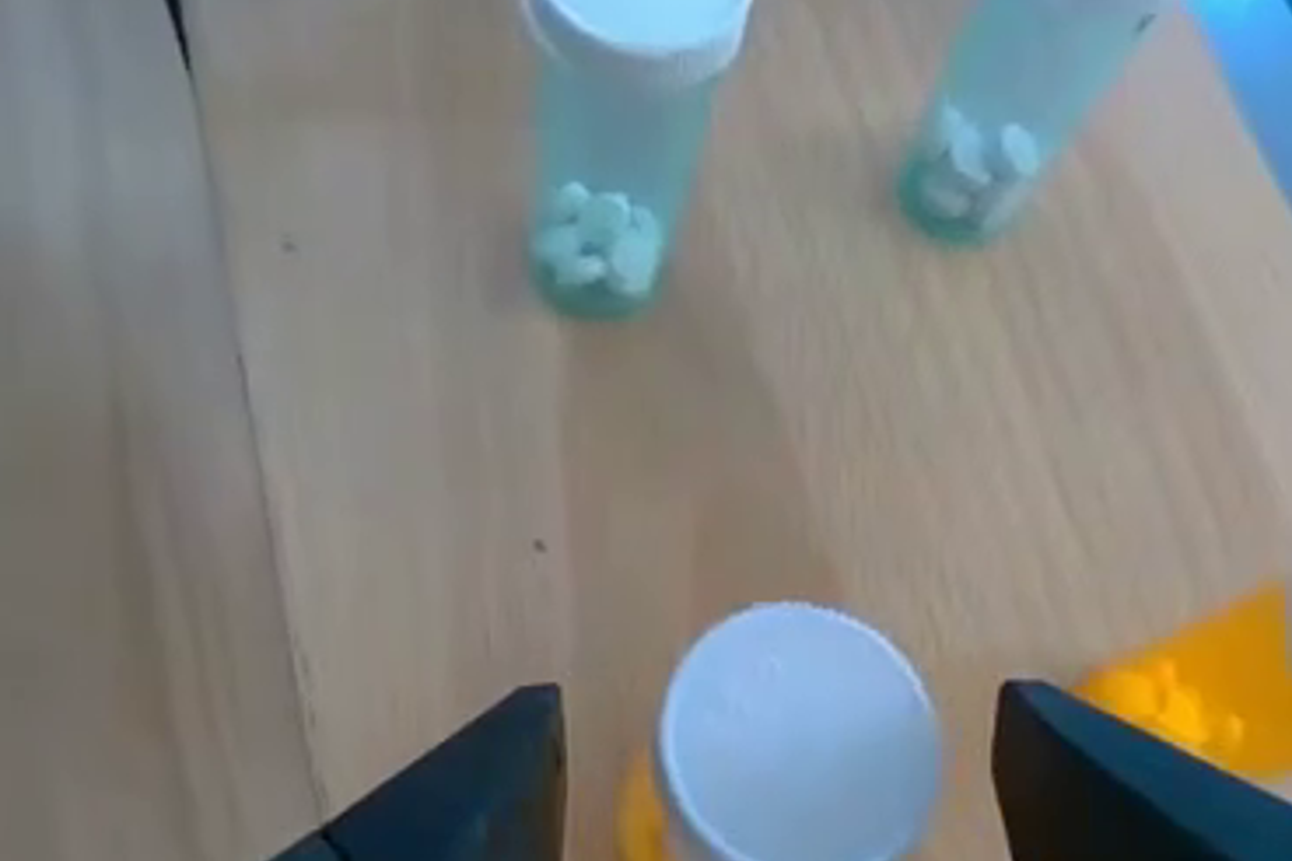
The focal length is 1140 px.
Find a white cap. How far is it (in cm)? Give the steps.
Location: (796, 747)
Edge pixels: (656, 749), (940, 749)
Apparent size = 940 - 656 = 284 px
Actual size: about 2.6 cm
Distance from the camera = focal length * actual size / apparent size = 1140 * 2.6 / 284 = 10.4 cm
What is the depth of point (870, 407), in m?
0.186
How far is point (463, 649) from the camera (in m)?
0.162
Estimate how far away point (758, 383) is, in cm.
18.5
